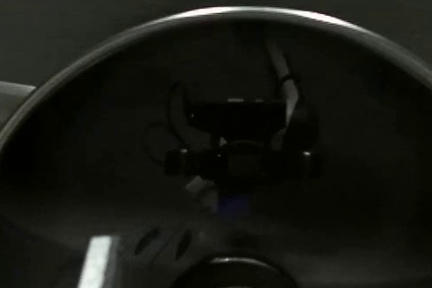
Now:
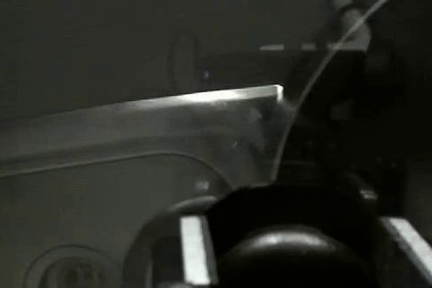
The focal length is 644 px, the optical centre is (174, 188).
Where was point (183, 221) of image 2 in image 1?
moved
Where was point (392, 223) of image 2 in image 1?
moved
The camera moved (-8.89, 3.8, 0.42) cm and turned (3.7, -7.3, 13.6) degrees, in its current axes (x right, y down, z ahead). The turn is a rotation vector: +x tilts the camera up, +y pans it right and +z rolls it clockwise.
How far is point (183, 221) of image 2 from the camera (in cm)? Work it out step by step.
Match in image 1: it moved, so can't triangulate
Depth by eye ≈ 16.3 cm
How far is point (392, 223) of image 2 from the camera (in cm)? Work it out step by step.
Match in image 1: it moved, so can't triangulate
Depth by eye ≈ 16.2 cm
